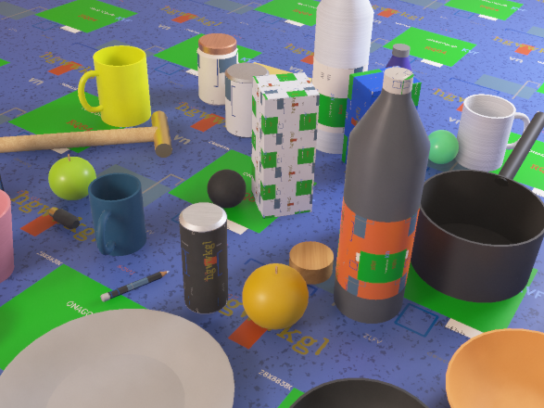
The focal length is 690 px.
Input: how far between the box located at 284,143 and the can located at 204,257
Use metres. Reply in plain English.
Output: Around 0.225 m, point to point.
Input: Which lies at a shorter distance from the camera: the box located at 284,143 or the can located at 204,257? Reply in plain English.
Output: The can is nearer the lens.
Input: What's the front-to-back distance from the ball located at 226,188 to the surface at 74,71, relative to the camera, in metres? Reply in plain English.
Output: Depth difference is 0.391 m.
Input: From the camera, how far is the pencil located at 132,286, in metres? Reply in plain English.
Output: Depth: 0.872 m.
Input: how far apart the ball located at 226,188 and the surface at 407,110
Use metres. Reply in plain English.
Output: It's about 0.360 m.
